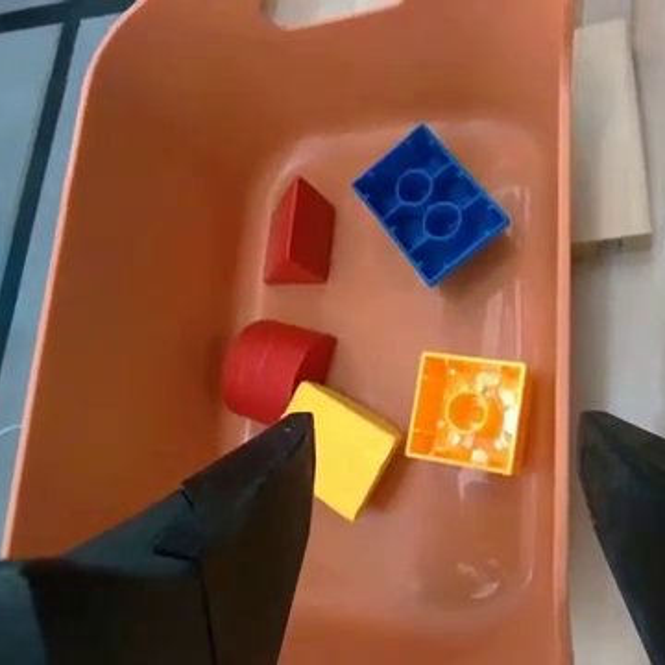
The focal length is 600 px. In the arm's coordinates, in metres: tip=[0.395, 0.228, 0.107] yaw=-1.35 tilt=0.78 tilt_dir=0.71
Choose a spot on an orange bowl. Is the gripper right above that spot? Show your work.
Orange bowl: pixel (145, 220)
Spot straight below the gripper: (542, 481)
Offset right in the image ~ -0.109 m
Offset up in the image ~ 0.083 m
Image right, in the arm's axes = (cos(yaw), sin(yaw)) = (cos(-1.35), sin(-1.35)) = (0.219, -0.976)
Image up, in the arm's axes = (-sin(yaw), cos(yaw)) = (0.976, 0.219)
Move = offset right * image right + offset up * image up = -0.109 * (0.219, -0.976) + 0.083 * (0.976, 0.219) = (0.057, 0.125) m
Goal = tip + move = (0.395, 0.228) + (0.057, 0.125) = (0.452, 0.353) m
Distance to move = sqrt(0.057**2 + 0.125**2) = 0.137 m
Lined up (within 0.02 m)? 0.137 >= 0.02, so no
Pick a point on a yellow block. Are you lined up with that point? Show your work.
Yellow block: pixel (344, 446)
Spot straight below the gripper: (542, 481)
Offset right in the image ~ -0.055 m
Offset up in the image ~ 0.011 m
Image right, in the arm's axes = (cos(yaw), sin(yaw)) = (cos(-1.35), sin(-1.35)) = (0.219, -0.976)
Image up, in the arm's axes = (-sin(yaw), cos(yaw)) = (0.976, 0.219)
Move = offset right * image right + offset up * image up = -0.055 * (0.219, -0.976) + 0.011 * (0.976, 0.219) = (-0.001, 0.056) m
Goal = tip + move = (0.395, 0.228) + (-0.001, 0.056) = (0.394, 0.284) m
Distance to move = sqrt((-0.001)**2 + 0.056**2) = 0.056 m
Lined up (within 0.02 m)? 0.056 >= 0.02, so no
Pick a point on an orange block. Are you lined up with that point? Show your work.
Orange block: pixel (468, 411)
Spot straight below the gripper: (542, 481)
Offset right in the image ~ -0.015 m
Offset up in the image ~ 0.019 m
Image right, in the arm's axes = (cos(yaw), sin(yaw)) = (cos(-1.35), sin(-1.35)) = (0.219, -0.976)
Image up, in the arm's axes = (-sin(yaw), cos(yaw)) = (0.976, 0.219)
Move = offset right * image right + offset up * image up = -0.015 * (0.219, -0.976) + 0.019 * (0.976, 0.219) = (0.015, 0.019) m
Goal = tip + move = (0.395, 0.228) + (0.015, 0.019) = (0.410, 0.247) m
Distance to move = sqrt(0.015**2 + 0.019**2) = 0.024 m
Lined up (within 0.02 m)? 0.024 >= 0.02, so no
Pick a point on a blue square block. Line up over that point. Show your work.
Blue square block: pixel (429, 204)
Spot straight below the gripper: (542, 481)
Offset right in the image ~ -0.023 m
Offset up in the image ~ 0.087 m
Image right, in the arm's axes = (cos(yaw), sin(yaw)) = (cos(-1.35), sin(-1.35)) = (0.219, -0.976)
Image up, in the arm's axes = (-sin(yaw), cos(yaw)) = (0.976, 0.219)
Move = offset right * image right + offset up * image up = -0.023 * (0.219, -0.976) + 0.087 * (0.976, 0.219) = (0.080, 0.042) m
Goal = tip + move = (0.395, 0.228) + (0.080, 0.042) = (0.475, 0.270) m
Distance to move = sqrt(0.080**2 + 0.042**2) = 0.090 m
Already lined up (within 0.02 m)? 0.090 >= 0.02, so no
